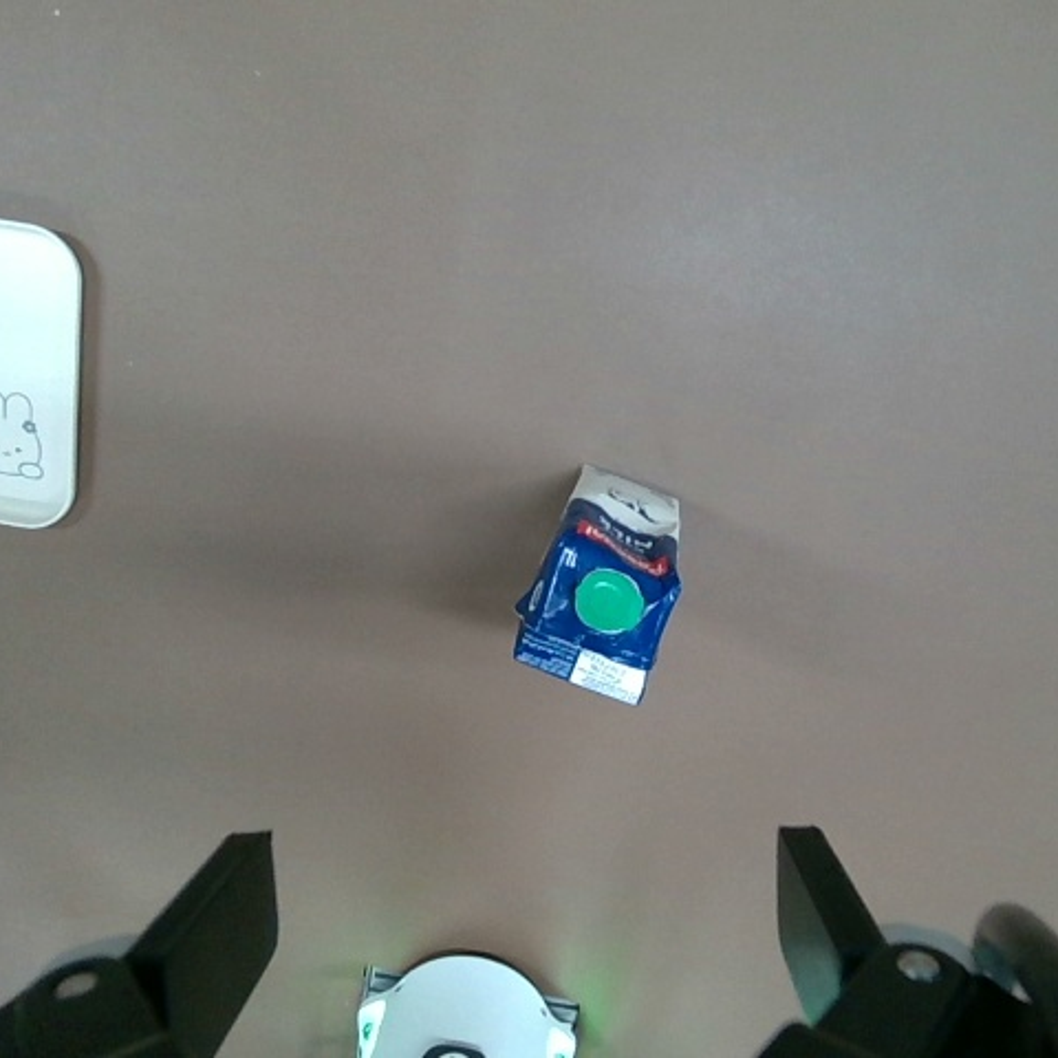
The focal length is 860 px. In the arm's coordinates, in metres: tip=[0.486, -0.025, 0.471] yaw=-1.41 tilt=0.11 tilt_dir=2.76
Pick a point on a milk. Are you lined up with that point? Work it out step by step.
Milk: pixel (600, 585)
Going straight down, the gripper lands at: (591, 512)
Error right in the picture ≈ 0.007 m
Error up in the picture ≈ -0.025 m
Picture right, in the arm's axes = (cos(yaw), sin(yaw)) = (cos(-1.41), sin(-1.41)) = (0.160, -0.987)
Picture up, in the arm's axes = (-sin(yaw), cos(yaw)) = (0.987, 0.160)
Move = error right × picture right + error up × picture up = 0.007 × (0.160, -0.987) + (-0.025) × (0.987, 0.160) = (-0.024, -0.011) m
Target = tip + move = (0.486, -0.025) + (-0.024, -0.011) = (0.462, -0.036) m
Distance to move = √((-0.024)² + (-0.011)²) = 0.026 m
Lined up (within 0.02 m)? 0.026 ≥ 0.02, so no
